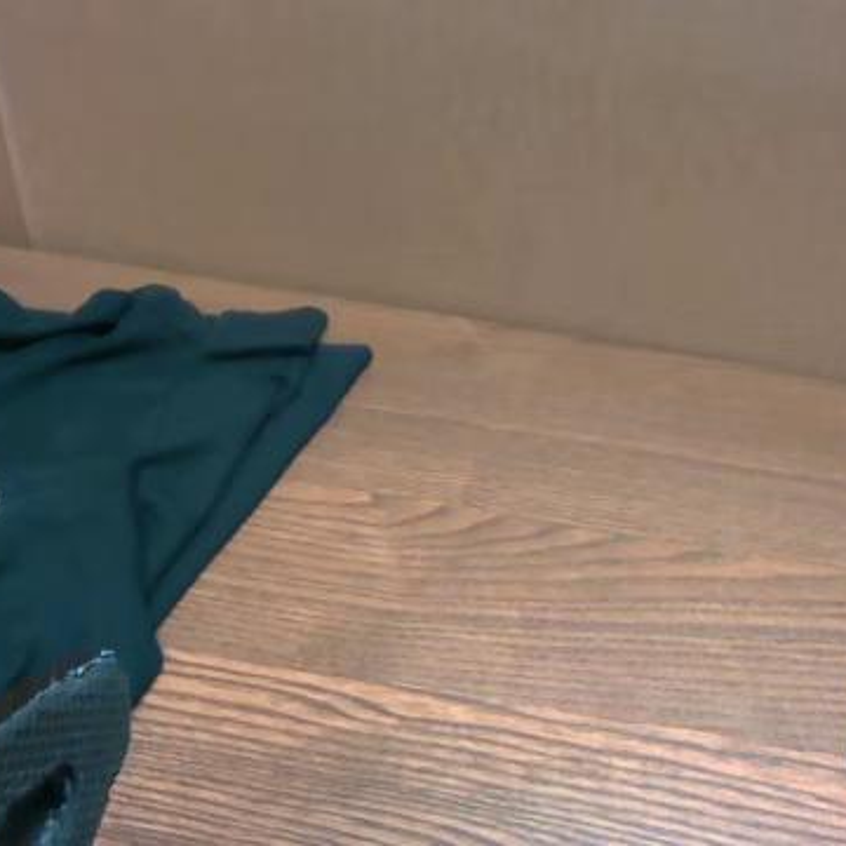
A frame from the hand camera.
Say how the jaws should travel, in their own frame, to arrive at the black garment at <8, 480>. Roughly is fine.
Left by 23 cm, down by 11 cm and forward by 24 cm.
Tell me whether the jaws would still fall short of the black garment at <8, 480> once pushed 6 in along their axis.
Yes.
